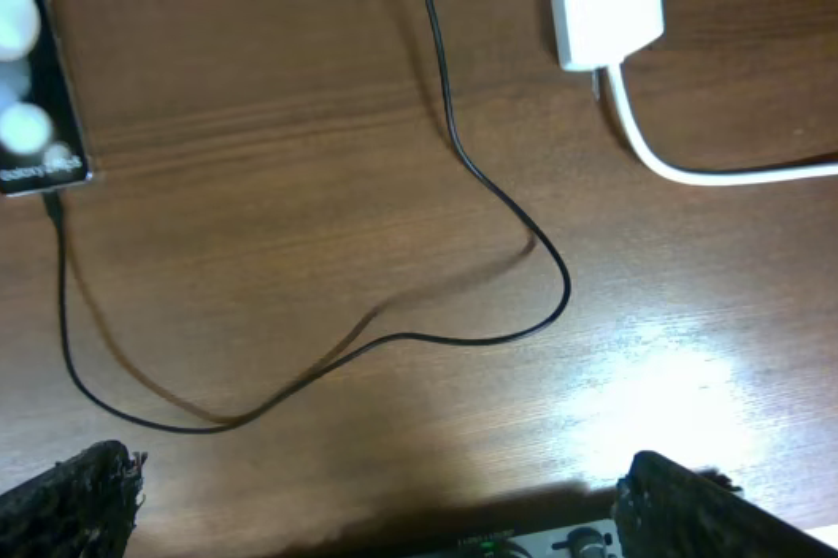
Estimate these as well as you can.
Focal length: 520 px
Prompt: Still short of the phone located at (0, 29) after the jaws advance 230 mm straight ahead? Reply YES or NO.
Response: YES.

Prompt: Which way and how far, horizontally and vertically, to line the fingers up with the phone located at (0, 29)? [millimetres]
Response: left by 265, then up by 85

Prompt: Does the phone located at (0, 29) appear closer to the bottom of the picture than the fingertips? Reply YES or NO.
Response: NO.

